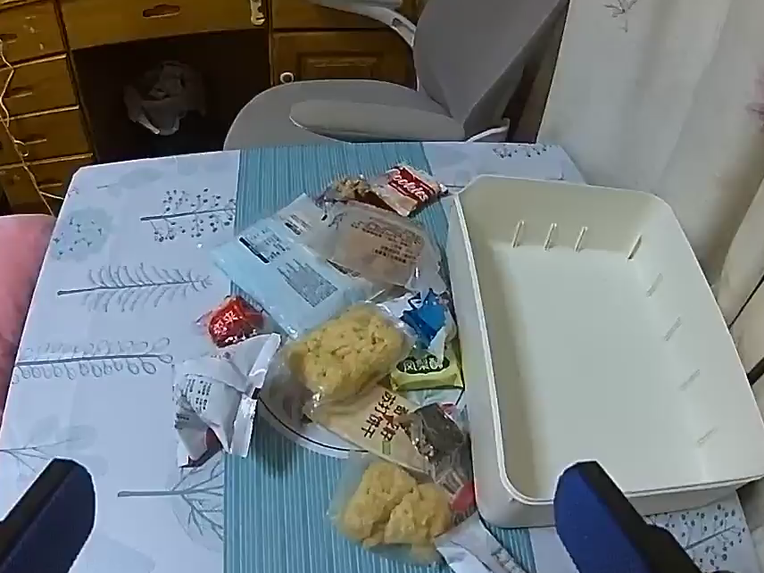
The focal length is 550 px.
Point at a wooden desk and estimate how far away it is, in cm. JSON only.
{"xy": [178, 8], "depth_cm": 107.0}
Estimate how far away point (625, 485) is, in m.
0.38
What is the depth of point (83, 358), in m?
0.46
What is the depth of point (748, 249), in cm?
34.4
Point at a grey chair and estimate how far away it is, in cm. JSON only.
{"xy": [463, 37], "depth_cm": 80.3}
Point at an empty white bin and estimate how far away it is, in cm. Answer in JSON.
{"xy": [589, 347], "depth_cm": 46.6}
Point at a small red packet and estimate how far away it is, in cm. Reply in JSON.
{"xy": [230, 321], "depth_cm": 45.1}
